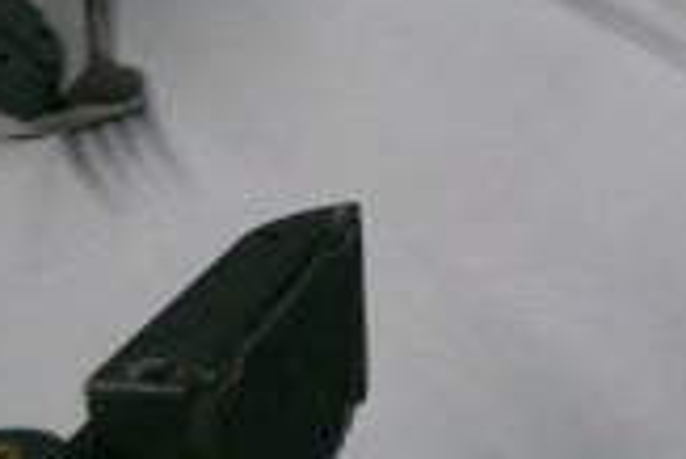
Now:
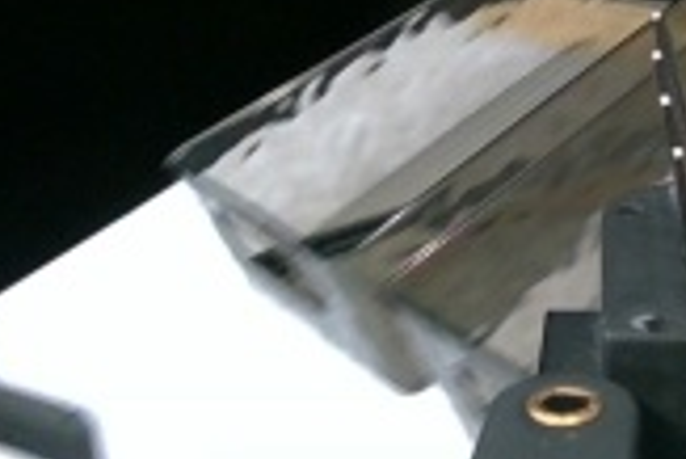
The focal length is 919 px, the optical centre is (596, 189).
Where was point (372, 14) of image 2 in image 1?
out of view
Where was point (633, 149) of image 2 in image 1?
out of view
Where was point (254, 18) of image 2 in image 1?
out of view
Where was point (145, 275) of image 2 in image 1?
out of view
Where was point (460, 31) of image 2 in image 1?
out of view
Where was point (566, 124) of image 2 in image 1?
out of view
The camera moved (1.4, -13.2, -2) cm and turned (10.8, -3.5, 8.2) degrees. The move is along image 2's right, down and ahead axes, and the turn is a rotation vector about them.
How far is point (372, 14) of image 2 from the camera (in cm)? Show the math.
Match in image 1: out of view, so can't triangulate
Estimated depth ≈ 121.5 cm
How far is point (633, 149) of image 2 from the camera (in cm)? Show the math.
Match in image 1: out of view, so can't triangulate
Estimated depth ≈ 37.7 cm
